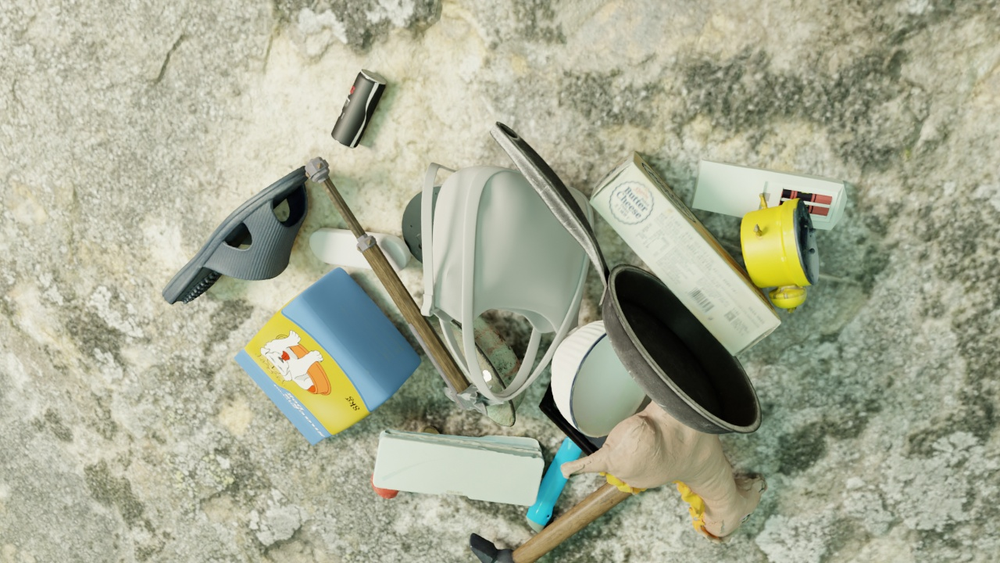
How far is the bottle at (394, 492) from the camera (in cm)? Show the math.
Opposite edges: (429, 424), (379, 496)
Real size across the view ≈ 11.0 cm
Apparent size = √((429 - 379)² + (496 - 424)²) = 88 px
Focal length ≈ 720 px
Depth = focal length × real size / apparent size = 720 × 11.0 / 88 = 90.0 cm
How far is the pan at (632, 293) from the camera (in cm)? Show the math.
Opposite edges: (490, 130), (759, 411)
Real size across the view ≈ 35.4 cm
Apparent size = √((759 - 490)² + (411 - 130)²) = 389 px
Depth = focal length × real size / apparent size = 720 × 35.4 / 389 = 65.5 cm
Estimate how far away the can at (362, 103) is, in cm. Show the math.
Opposite edges: (375, 73), (341, 144)
Real size across the view ≈ 8.5 cm
Apparent size = √((375 - 341)² + (144 - 73)²) = 79 px
Depth = focal length × real size / apparent size = 720 × 8.5 / 79 = 77.5 cm
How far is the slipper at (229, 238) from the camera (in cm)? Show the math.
Opposite edges: (168, 303), (304, 167)
Real size across the view ≈ 22.2 cm
Apparent size = √((304 - 168)² + (303 - 167)²) = 192 px
Depth = focal length × real size / apparent size = 720 × 22.2 / 192 = 83.2 cm
